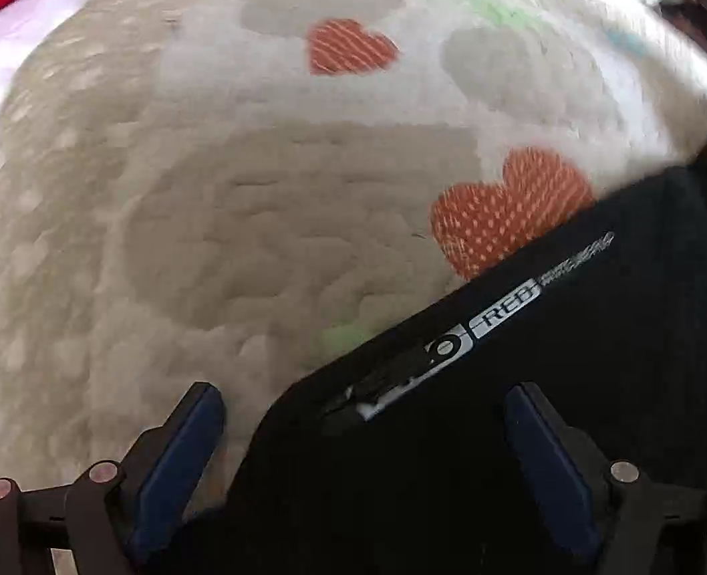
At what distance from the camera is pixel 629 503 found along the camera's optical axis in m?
0.058

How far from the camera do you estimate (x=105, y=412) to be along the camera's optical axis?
10.5cm

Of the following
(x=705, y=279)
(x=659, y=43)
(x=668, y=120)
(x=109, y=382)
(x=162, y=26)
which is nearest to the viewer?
(x=109, y=382)

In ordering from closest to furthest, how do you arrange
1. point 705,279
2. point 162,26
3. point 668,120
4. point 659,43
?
point 705,279 → point 162,26 → point 668,120 → point 659,43

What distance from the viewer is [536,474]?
88mm

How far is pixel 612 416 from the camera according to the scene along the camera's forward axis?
12.1 cm

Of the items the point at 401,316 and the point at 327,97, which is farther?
the point at 327,97

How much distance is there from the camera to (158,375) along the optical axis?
113 millimetres

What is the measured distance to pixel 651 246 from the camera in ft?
0.499

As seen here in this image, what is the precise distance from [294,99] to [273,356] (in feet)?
0.358

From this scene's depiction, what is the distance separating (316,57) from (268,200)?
0.085 m

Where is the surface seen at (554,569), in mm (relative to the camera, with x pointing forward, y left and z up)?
(98, -63, -91)

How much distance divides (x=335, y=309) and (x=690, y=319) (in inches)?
6.18

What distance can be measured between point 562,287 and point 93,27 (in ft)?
0.915

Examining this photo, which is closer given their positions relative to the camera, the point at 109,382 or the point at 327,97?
the point at 109,382

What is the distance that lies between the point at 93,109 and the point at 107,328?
0.343 ft

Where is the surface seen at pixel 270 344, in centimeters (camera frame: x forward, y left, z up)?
(12.2, 2.5, -1.7)

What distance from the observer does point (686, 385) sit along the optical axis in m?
0.127

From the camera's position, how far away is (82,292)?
0.119 metres

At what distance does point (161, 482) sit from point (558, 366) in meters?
0.123

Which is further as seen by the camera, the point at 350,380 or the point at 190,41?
the point at 190,41

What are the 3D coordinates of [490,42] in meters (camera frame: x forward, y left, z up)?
(0.202, -0.079, 0.143)

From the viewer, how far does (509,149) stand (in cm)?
17.2
